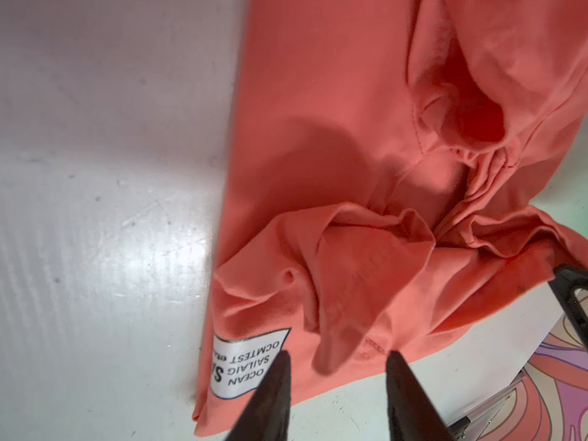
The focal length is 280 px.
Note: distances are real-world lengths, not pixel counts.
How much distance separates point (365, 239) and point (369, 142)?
0.040 meters

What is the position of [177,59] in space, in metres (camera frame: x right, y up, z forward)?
(-0.034, 0.045, 0.089)

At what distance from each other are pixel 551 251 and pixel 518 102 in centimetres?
13.6

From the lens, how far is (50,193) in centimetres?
9.7

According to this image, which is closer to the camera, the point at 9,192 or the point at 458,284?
the point at 9,192

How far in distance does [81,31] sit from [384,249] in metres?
0.106

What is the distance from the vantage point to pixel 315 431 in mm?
260

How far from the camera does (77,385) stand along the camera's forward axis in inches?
5.44

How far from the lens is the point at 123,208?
0.350ft

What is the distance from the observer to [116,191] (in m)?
0.103

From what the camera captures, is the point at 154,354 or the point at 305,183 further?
the point at 154,354

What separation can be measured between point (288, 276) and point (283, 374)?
0.102ft

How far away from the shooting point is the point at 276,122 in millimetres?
104

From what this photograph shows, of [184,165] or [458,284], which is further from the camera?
[458,284]

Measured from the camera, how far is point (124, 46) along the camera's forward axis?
0.275ft

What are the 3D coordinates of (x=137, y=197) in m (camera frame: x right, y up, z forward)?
(-0.052, 0.008, 0.106)

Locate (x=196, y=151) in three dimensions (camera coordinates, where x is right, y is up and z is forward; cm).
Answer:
(-3.3, 2.3, 10.4)

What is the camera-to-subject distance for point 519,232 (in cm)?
16.3

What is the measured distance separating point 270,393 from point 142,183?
75 millimetres

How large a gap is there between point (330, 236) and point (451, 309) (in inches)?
4.09

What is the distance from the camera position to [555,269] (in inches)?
6.41
